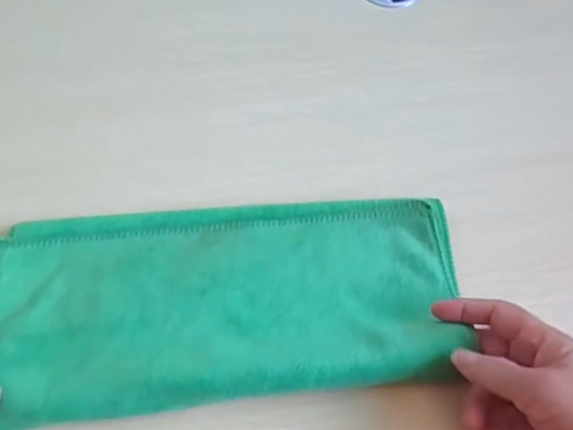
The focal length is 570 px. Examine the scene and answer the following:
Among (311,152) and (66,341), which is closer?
(66,341)

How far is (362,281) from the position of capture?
1.351ft

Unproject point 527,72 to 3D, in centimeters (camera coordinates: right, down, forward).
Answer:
(24.4, -14.4, 56.6)

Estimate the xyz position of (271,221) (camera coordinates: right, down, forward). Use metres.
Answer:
(-0.011, 0.005, 0.445)

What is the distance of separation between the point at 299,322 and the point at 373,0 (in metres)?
0.411

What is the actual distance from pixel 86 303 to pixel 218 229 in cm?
10.8

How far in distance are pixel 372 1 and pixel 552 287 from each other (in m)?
0.378

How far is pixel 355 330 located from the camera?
382 mm

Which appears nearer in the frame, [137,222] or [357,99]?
[137,222]

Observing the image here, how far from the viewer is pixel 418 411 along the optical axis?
14.26 inches

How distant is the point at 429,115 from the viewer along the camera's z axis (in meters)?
0.527

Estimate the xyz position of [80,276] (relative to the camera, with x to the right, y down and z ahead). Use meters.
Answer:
(-0.150, 0.045, 0.424)

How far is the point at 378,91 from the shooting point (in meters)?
0.551

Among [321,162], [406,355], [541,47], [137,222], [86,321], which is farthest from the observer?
[541,47]

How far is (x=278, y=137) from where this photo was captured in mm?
523

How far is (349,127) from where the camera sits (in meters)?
0.526

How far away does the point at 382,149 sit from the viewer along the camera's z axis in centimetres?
51.0

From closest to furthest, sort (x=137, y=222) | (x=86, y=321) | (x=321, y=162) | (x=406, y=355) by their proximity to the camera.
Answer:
1. (x=406, y=355)
2. (x=86, y=321)
3. (x=137, y=222)
4. (x=321, y=162)

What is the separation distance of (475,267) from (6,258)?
0.358 m

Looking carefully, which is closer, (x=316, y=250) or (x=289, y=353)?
(x=289, y=353)

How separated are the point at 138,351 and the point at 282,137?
0.769 ft

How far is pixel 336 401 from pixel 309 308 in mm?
66

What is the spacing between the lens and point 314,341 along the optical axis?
0.378 metres
